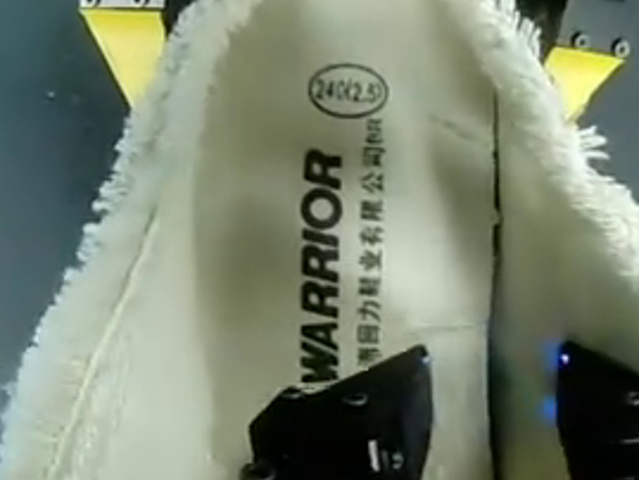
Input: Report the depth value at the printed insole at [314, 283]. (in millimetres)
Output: 112 millimetres
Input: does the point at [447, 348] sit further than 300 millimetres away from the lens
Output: No
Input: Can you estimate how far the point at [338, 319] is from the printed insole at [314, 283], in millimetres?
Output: 9 millimetres
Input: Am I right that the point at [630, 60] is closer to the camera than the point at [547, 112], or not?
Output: No
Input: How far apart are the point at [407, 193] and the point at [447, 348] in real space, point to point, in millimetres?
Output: 37 millimetres
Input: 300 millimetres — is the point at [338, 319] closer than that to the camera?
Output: Yes
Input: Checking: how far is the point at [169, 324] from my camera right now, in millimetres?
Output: 102 millimetres
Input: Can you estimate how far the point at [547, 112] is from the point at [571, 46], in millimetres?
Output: 23 millimetres
